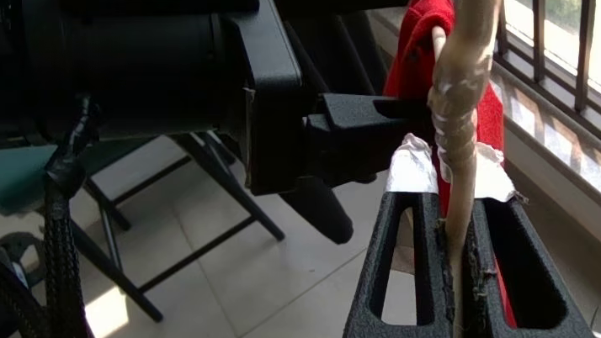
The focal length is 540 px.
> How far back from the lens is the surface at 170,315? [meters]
Approximately 1.732 m.
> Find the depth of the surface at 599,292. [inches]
Approximately 46.8 in.
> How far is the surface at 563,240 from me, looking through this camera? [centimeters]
Approximately 130.2 cm.
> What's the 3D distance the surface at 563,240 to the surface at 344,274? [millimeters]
Approximately 604 mm.
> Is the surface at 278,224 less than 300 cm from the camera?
Yes.
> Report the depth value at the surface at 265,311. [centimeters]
Approximately 158.5 cm.
